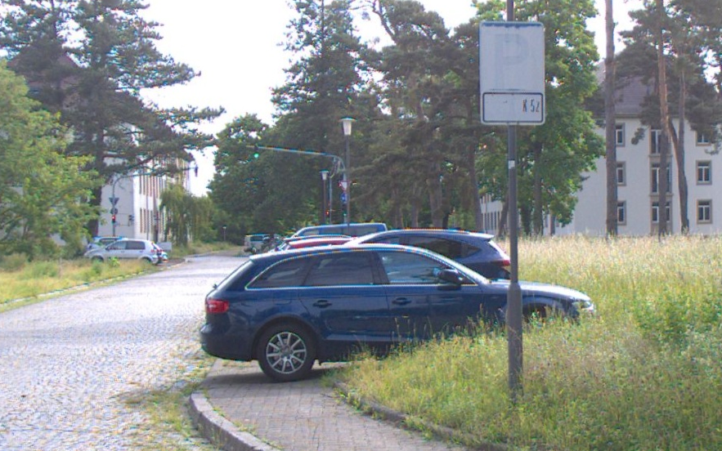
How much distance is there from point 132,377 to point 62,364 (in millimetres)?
1852

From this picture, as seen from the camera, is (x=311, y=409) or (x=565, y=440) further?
(x=311, y=409)

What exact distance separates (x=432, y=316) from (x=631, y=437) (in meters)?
6.65

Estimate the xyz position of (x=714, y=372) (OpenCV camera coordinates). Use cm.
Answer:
(230, 91, 842)

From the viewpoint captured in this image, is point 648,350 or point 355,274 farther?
point 355,274

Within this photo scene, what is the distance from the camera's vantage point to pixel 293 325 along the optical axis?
14.8m

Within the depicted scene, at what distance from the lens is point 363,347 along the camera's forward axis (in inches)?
573

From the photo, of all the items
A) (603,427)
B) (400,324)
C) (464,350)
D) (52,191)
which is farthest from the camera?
(52,191)

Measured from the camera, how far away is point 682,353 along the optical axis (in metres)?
8.97

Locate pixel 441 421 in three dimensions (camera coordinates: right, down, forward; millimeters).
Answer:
(612, 1423, 9986)

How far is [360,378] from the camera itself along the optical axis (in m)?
13.1

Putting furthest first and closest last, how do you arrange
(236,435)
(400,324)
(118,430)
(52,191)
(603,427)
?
(52,191), (400,324), (118,430), (236,435), (603,427)

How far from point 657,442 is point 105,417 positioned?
604 centimetres

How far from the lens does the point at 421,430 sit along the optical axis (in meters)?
10.1

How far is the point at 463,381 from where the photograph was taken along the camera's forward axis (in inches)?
430

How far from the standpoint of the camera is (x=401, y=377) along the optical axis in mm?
11957

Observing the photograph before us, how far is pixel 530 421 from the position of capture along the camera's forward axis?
9051 mm

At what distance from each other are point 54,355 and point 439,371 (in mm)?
8443

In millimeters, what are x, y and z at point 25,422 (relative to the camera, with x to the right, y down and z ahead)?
(-2917, 1647, 11853)

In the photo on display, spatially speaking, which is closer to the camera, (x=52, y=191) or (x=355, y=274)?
(x=355, y=274)

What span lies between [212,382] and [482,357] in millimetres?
4366

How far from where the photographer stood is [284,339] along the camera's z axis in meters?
14.8

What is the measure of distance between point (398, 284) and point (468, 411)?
513 cm
